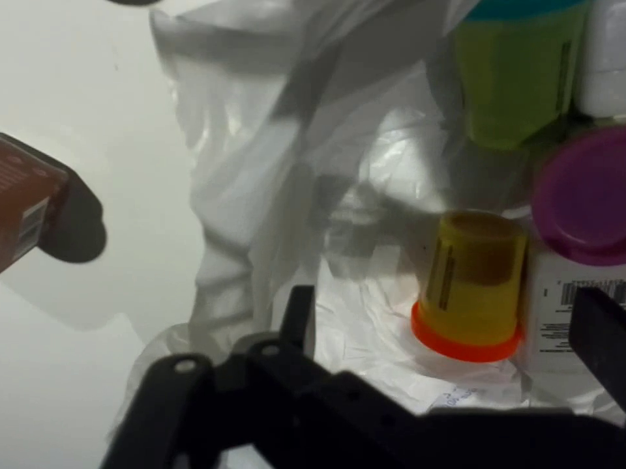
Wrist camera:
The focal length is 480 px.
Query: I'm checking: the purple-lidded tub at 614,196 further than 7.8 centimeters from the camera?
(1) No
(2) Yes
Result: (2) Yes
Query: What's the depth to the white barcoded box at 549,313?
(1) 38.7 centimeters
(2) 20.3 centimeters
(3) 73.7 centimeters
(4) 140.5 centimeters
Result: (2) 20.3 centimeters
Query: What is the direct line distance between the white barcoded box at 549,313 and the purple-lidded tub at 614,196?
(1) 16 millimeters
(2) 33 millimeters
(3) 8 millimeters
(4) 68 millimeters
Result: (4) 68 millimeters
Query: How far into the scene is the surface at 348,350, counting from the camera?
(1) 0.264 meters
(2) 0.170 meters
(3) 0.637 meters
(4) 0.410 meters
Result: (1) 0.264 meters
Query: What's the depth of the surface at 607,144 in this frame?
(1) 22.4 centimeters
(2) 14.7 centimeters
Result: (2) 14.7 centimeters
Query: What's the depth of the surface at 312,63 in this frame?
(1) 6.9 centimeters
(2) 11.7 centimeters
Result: (2) 11.7 centimeters
